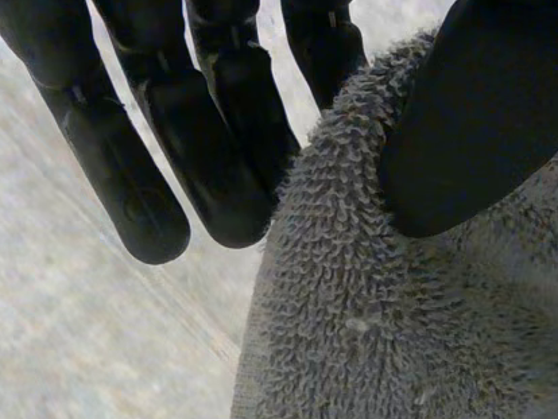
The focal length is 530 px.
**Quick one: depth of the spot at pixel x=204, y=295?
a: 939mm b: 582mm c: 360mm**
b: 582mm

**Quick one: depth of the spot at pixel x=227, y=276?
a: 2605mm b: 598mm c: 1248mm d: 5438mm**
b: 598mm

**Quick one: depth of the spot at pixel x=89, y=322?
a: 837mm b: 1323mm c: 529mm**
c: 529mm

